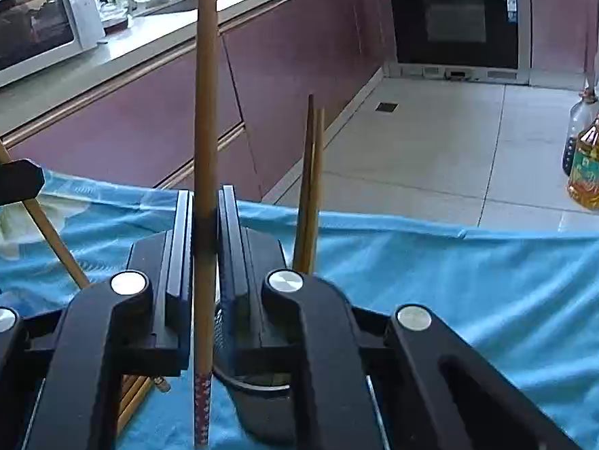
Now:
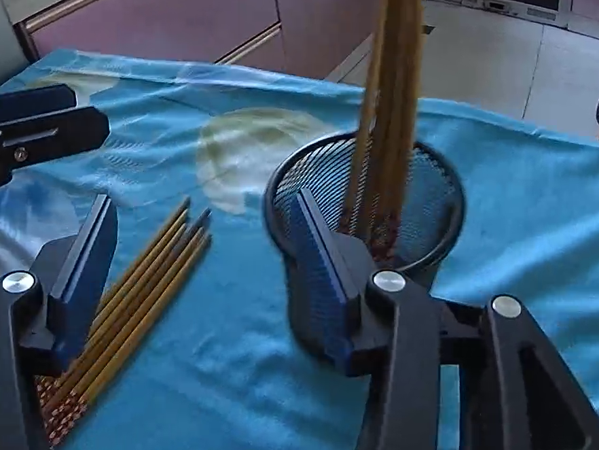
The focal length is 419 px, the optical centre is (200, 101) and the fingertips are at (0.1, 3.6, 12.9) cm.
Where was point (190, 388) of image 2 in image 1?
out of view
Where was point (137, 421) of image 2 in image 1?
out of view
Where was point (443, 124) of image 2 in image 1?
[376, 238]
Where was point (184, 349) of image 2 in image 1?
[155, 438]
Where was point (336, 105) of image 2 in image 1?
[278, 227]
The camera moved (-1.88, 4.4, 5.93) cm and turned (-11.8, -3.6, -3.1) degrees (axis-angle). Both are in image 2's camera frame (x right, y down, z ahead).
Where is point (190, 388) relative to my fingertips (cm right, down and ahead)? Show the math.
Match in image 1: out of view, so can't triangulate
Estimated depth ≈ 19.3 cm
Right of the camera ≈ -0.6 cm
Down from the camera ≈ 16.0 cm
From the fingertips = (right, down, depth) - fingertips = (-0.6, 16.0, 19.3) - (0.1, 3.6, 12.9) = (-0.7, 12.4, 6.4) cm
Between the fingers? no
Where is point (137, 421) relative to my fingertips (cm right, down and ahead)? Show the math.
Match in image 1: out of view, so can't triangulate
Estimated depth ≈ 18.0 cm
Right of the camera ≈ -3.5 cm
Down from the camera ≈ 17.8 cm
From the fingertips = (right, down, depth) - fingertips = (-3.5, 17.8, 18.0) - (0.1, 3.6, 12.9) = (-3.6, 14.2, 5.1) cm
Between the fingers? no
